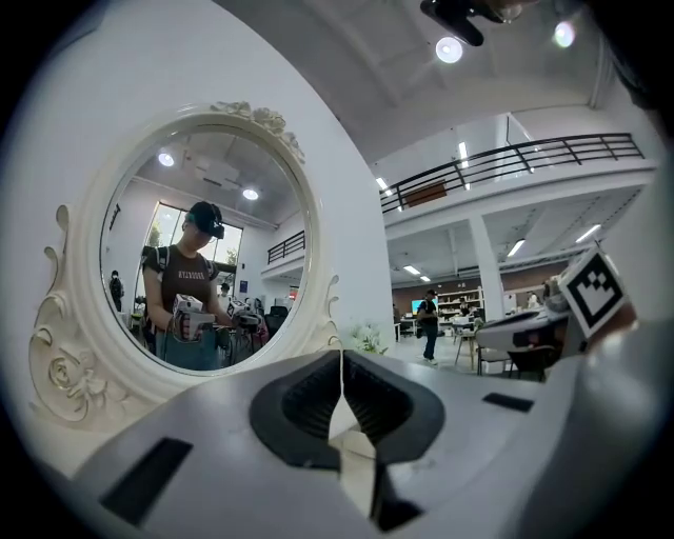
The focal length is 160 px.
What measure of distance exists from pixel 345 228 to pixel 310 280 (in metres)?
0.281

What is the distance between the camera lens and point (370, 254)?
2.506 feet

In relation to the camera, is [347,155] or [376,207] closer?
[347,155]

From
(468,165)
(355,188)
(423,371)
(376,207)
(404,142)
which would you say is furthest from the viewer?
(404,142)

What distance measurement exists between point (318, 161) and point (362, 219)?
34.6 cm

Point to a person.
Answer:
(427, 322)

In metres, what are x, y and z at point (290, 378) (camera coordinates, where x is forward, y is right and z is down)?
(0.065, -0.023, 0.051)

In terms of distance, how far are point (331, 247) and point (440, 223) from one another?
2.783 m

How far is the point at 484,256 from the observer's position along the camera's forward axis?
6.282ft

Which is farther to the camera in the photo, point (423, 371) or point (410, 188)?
point (410, 188)

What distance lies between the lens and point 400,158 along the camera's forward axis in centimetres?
359.1

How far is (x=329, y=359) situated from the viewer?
93 mm

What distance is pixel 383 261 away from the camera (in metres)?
0.930

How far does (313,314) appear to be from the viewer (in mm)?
369

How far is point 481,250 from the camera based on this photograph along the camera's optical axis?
6.426 ft

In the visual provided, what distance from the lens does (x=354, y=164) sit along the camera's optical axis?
0.840 m

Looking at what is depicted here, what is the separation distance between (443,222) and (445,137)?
8.725ft

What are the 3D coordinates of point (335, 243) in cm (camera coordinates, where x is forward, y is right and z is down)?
(51.7, -1.3, -8.9)
